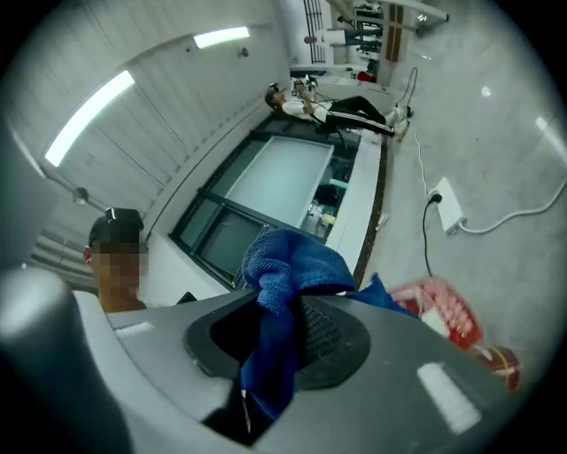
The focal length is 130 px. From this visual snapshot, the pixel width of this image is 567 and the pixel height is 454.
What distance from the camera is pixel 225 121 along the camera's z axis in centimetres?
210.4

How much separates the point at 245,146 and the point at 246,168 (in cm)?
74.3

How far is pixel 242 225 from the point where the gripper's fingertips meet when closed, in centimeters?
187.7

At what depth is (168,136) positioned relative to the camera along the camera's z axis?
1400 millimetres

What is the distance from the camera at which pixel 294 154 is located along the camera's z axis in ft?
7.222

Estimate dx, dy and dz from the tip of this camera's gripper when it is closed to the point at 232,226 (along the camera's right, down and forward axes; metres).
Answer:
(-0.731, -0.017, 1.822)

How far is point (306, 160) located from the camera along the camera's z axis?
207.9cm

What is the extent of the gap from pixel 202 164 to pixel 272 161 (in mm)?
1253

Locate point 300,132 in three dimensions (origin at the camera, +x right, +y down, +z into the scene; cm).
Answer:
(38.7, -189.1, 243.8)

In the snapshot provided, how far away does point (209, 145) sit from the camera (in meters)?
2.075

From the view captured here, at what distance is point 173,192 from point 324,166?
247.8 centimetres

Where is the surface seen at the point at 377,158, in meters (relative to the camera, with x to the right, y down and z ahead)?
(1.188, -0.817, 1.354)

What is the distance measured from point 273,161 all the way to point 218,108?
1.468 meters

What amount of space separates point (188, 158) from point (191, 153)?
0.099 metres

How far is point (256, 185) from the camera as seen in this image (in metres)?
2.139

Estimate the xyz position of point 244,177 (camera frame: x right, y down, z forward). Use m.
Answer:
(-0.683, -0.836, 2.293)

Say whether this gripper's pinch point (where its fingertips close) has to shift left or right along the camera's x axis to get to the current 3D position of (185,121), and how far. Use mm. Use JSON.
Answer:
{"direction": "left", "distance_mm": 1494}

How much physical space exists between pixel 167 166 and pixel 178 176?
24.4 cm

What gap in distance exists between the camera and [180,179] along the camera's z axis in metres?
1.851

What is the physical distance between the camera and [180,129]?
1.502 metres

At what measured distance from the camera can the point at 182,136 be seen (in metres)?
1.588
